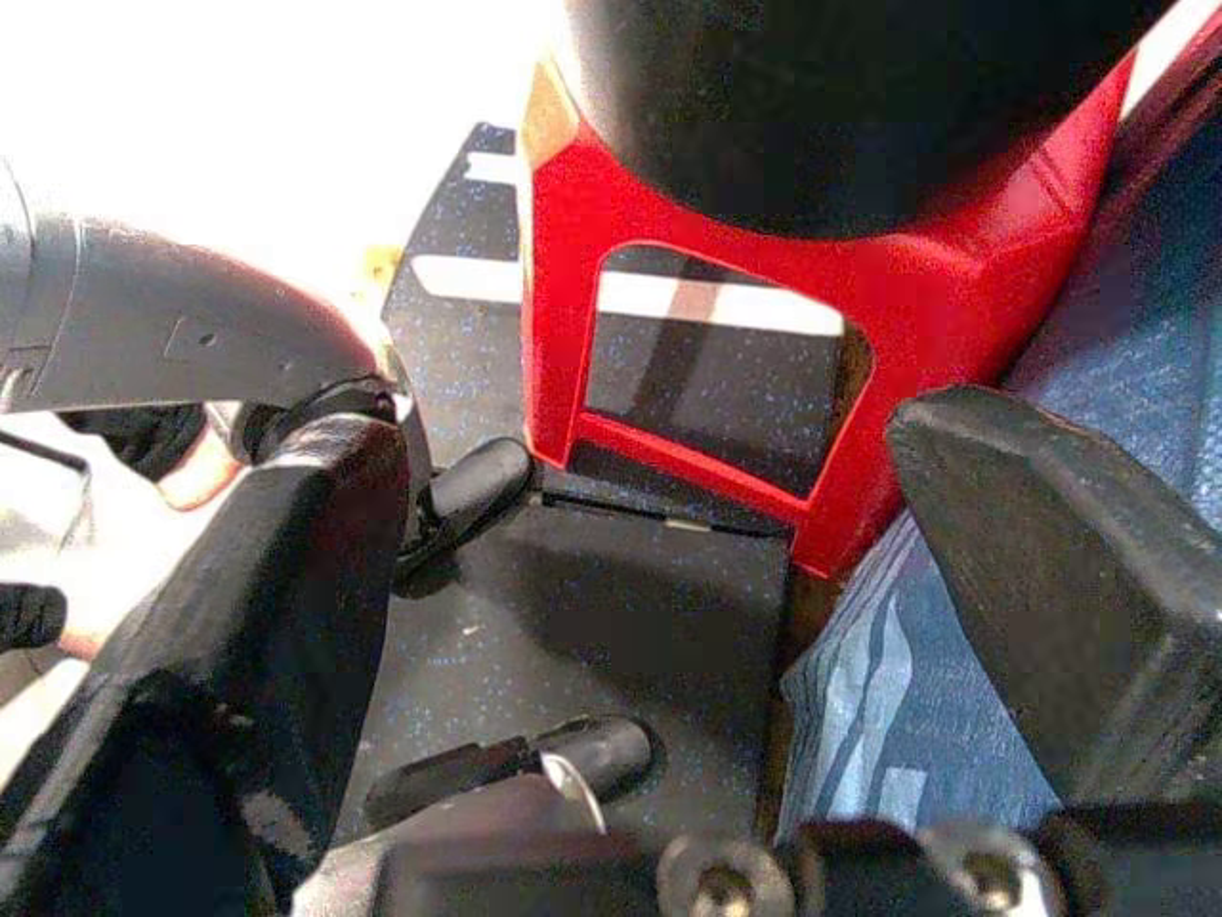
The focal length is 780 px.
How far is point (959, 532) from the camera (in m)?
0.09
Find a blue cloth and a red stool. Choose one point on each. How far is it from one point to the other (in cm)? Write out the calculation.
Blue cloth: at (905, 736), depth ≈ 30.2 cm
Red stool: at (948, 295), depth ≈ 34.4 cm
Offset across the image ≈ 18.4 cm
Depth offset = 34.4 - 30.2 = 4.2 cm
Total distance = √(offset across the image² + depth offset²) = √(18.4² + 4.2²) = 18.9 cm
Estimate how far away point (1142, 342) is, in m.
0.24
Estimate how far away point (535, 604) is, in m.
0.70
